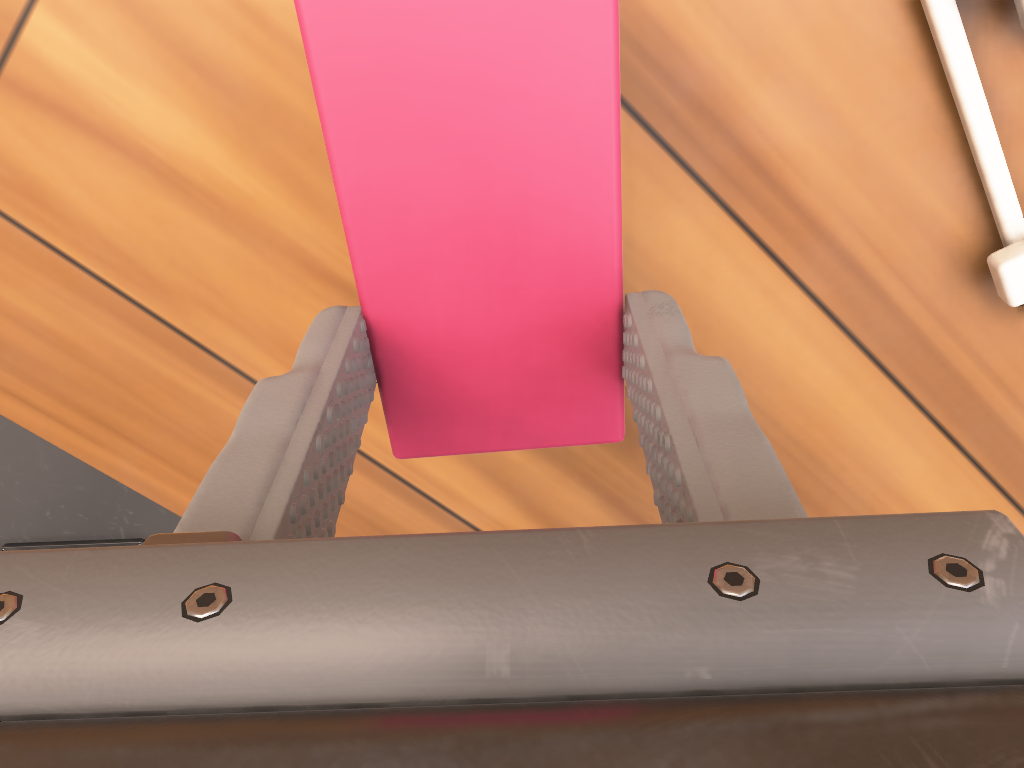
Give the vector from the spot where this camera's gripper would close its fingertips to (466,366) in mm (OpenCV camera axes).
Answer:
(-7, 6, -2)

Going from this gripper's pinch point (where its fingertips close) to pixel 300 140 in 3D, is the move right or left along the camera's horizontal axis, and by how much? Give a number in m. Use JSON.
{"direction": "left", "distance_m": 0.054}

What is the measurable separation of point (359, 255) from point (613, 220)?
5.1 cm

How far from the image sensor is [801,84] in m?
0.194

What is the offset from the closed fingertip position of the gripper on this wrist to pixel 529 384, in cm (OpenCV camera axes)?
(0.7, 1.0, 0.0)

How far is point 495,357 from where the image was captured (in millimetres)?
160

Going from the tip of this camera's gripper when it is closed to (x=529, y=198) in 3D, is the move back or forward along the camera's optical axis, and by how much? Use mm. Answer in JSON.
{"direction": "back", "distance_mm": 21}

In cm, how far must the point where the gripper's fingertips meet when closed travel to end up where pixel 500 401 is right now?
1.4

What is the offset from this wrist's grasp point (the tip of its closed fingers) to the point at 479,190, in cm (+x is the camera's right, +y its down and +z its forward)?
(-0.3, -2.7, -2.2)

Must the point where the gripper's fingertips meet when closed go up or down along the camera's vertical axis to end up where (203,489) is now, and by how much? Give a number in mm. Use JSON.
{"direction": "down", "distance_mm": 25}

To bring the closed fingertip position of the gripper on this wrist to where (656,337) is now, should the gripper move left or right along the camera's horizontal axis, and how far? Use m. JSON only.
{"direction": "right", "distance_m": 0.030}

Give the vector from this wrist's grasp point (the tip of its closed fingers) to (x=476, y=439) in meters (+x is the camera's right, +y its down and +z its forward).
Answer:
(-0.005, 0.023, 0.008)

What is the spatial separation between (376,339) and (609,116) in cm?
6.5

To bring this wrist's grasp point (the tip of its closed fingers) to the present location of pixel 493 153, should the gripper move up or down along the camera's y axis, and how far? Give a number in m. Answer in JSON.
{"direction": "up", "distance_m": 0.033}

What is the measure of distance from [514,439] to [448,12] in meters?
0.089

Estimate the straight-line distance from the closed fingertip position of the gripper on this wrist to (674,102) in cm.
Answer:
8.6

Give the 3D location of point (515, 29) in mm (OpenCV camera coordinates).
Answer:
(1, -60, 127)

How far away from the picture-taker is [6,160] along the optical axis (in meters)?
0.204

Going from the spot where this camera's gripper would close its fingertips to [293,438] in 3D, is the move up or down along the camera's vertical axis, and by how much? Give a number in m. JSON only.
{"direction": "down", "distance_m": 0.019}

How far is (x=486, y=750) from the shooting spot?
56 millimetres
